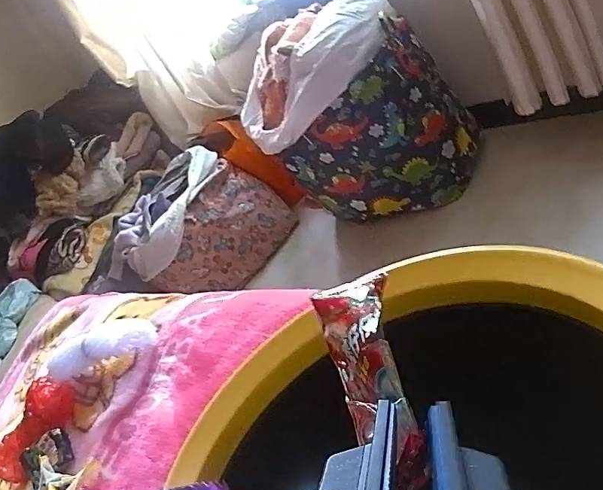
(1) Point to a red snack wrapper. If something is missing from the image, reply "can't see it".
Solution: (362, 351)
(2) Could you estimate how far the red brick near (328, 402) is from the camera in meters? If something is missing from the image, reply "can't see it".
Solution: can't see it
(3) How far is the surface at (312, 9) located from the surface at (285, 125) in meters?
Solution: 0.386 m
